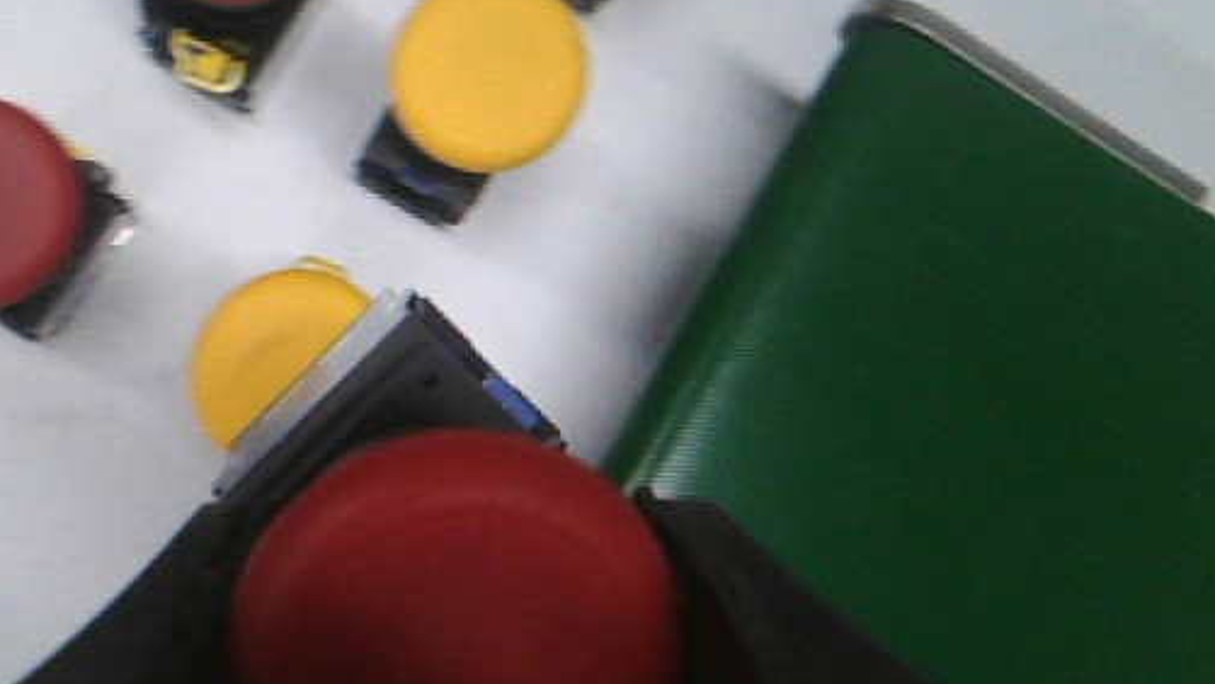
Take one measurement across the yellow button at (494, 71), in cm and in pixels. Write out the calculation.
Actual span: about 3.6 cm
Endpoints: (394, 71), (585, 71)
Apparent span = 585 - 394 = 191 px
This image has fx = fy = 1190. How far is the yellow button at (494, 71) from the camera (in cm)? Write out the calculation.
Distance from the camera = focal length * actual span / apparent span = 1190 * 3.6 / 191 = 22.4 cm
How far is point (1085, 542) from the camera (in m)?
0.238
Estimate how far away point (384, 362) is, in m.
0.132
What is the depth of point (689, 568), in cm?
10.7
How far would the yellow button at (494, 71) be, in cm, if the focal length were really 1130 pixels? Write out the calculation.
Distance from the camera = focal length * actual span / apparent span = 1130 * 3.6 / 191 = 21.3 cm
